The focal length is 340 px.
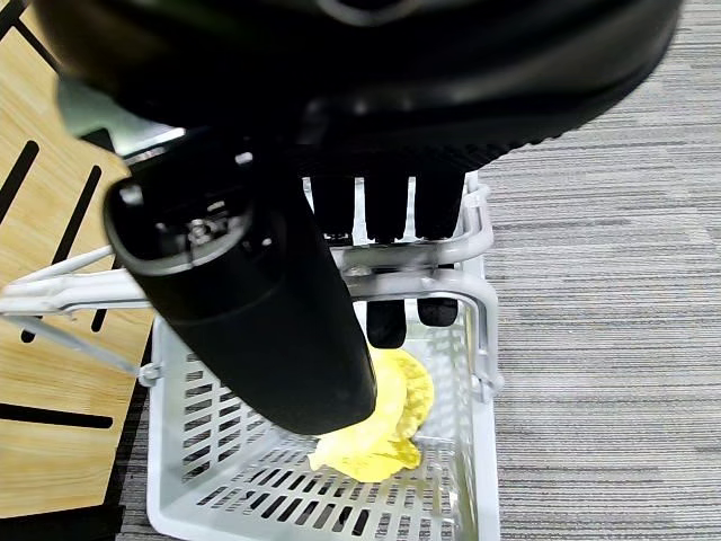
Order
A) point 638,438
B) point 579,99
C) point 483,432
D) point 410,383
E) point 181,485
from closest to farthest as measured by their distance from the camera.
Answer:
1. point 579,99
2. point 483,432
3. point 181,485
4. point 410,383
5. point 638,438

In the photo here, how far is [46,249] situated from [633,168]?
3.685 ft

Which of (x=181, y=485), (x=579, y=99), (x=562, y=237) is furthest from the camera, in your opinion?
(x=562, y=237)

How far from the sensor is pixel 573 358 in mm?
605

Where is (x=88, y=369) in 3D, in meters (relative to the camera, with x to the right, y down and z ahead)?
(-0.398, 0.129, 0.500)

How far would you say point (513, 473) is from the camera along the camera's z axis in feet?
1.756

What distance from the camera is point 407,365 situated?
1.259ft

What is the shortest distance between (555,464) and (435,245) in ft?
1.945

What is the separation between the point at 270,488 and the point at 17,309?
23.7cm

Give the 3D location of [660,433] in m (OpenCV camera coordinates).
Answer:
(0.483, 0.243, 0.540)

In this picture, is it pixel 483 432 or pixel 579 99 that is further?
pixel 483 432

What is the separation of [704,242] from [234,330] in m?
0.959

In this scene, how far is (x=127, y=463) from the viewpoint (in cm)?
57.7

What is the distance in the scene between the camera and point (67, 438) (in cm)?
45.7

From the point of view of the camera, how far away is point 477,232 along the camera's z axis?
122 millimetres

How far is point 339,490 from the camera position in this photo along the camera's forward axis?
0.304 m

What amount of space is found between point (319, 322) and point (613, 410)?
2.245 feet

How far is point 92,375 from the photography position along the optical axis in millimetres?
506

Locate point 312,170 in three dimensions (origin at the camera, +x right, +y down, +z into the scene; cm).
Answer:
(-0.9, -2.1, 6.4)

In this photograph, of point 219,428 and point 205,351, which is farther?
point 219,428

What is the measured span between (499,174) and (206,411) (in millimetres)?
786

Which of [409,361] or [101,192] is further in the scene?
[101,192]

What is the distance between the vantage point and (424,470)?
339 mm
